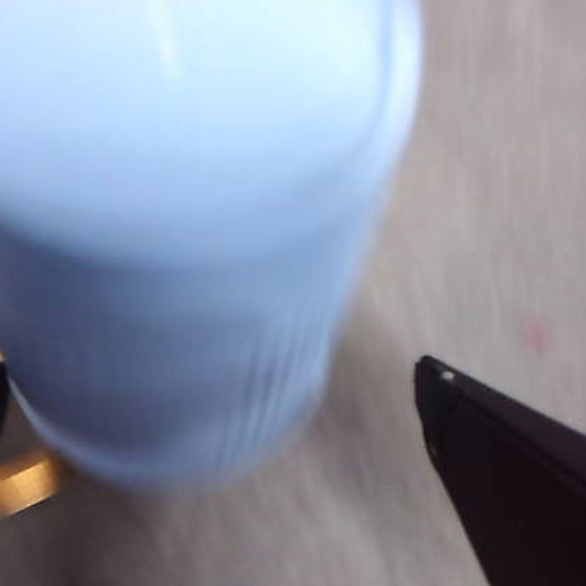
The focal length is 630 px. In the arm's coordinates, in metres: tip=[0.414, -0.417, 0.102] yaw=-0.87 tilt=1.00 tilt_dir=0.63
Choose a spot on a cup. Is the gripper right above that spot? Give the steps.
Cup: at (162, 195)
Going straight down, the gripper lands at: (187, 490)
Error right in the image ≈ -0.013 m
Error up in the image ≈ 0.088 m
Image right, in the arm's axes = (cos(yaw), sin(yaw)) = (cos(-0.87), sin(-0.87)) = (0.645, -0.764)
Image up, in the arm's axes = (-sin(yaw), cos(yaw)) = (0.764, 0.645)
Move = error right · image right + error up · image up = -0.013 · (0.645, -0.764) + 0.088 · (0.764, 0.645) = (0.059, 0.067) m
New position = tip + move = (0.414, -0.417) + (0.059, 0.067) = (0.473, -0.350) m
Length of the move = √(0.059² + 0.067²) = 0.089 m
Lined up (within 0.02 m)? 0.089 ≥ 0.02, so no
